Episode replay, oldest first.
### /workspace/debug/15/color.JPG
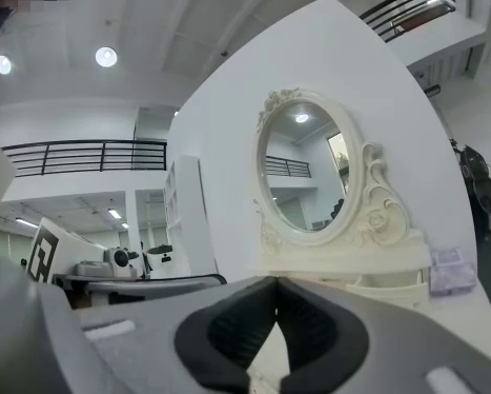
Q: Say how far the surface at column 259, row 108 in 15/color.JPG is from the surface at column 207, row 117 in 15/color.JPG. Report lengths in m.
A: 0.83 meters.
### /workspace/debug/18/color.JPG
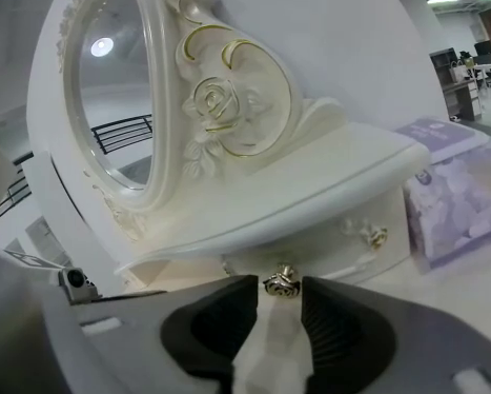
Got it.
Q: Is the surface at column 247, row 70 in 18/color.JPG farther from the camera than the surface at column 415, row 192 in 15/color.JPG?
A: Nope.
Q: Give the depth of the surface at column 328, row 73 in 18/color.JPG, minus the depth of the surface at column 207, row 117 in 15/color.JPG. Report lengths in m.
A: -1.34 meters.
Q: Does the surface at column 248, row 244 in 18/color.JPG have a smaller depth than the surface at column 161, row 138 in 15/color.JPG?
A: Yep.
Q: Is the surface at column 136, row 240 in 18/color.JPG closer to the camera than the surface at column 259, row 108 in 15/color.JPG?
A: Yep.
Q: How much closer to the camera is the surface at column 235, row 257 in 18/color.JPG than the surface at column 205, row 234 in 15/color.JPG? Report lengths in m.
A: 1.36 meters.
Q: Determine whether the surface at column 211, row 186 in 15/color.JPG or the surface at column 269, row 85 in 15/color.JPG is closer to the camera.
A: The surface at column 269, row 85 in 15/color.JPG.
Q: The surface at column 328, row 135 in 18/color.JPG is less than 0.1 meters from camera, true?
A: Nope.
